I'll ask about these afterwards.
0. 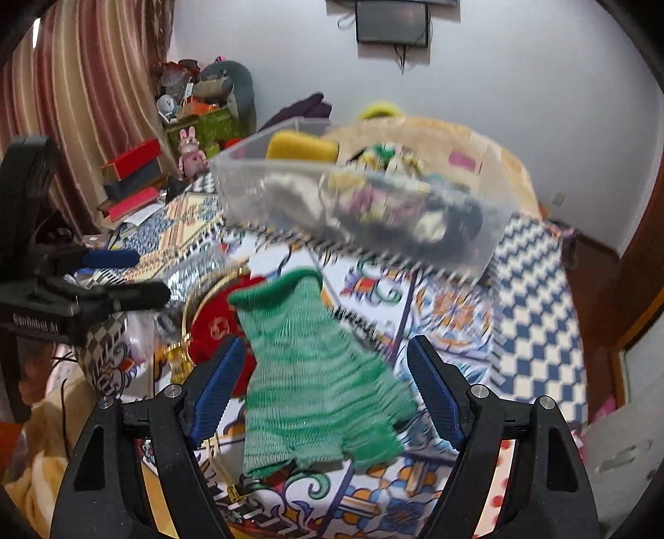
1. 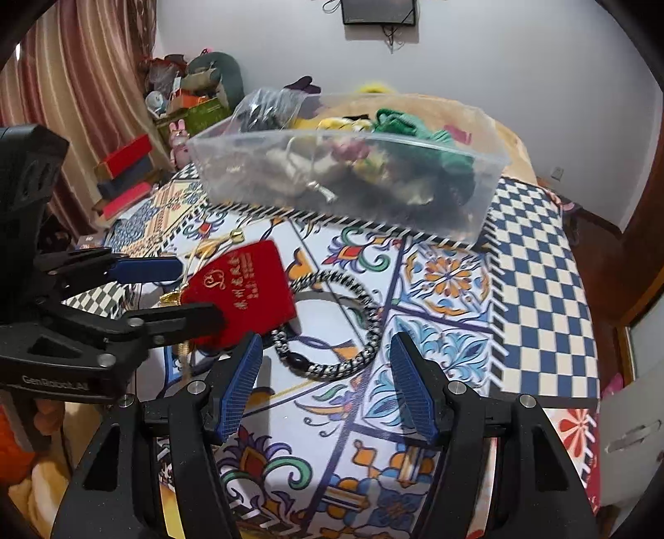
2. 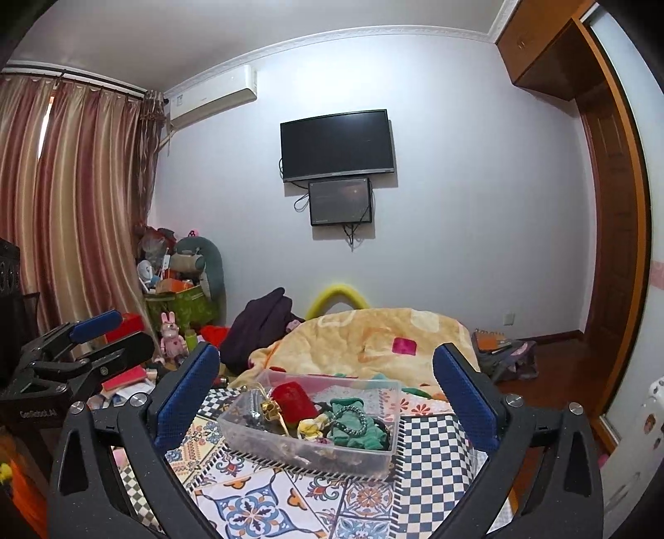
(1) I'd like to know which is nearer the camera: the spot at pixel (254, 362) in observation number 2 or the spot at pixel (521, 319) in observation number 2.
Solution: The spot at pixel (254, 362) in observation number 2.
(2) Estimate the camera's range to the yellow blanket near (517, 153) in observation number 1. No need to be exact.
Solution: 21 inches.
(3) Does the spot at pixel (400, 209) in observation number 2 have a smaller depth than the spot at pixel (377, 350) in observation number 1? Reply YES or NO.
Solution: NO.
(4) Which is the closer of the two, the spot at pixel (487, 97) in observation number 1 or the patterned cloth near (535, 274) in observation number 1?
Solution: The patterned cloth near (535, 274) in observation number 1.
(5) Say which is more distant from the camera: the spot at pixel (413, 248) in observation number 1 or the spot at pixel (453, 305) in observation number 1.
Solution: The spot at pixel (413, 248) in observation number 1.
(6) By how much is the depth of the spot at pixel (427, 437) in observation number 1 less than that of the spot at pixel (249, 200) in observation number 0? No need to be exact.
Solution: 6 inches.
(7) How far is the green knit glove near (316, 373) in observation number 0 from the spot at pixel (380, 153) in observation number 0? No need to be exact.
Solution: 7 inches.
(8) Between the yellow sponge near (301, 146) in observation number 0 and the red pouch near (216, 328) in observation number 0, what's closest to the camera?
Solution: The red pouch.
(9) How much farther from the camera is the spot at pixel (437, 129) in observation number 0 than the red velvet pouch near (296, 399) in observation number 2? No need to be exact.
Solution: 11 inches.
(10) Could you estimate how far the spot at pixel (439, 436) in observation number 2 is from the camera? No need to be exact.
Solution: 13 inches.
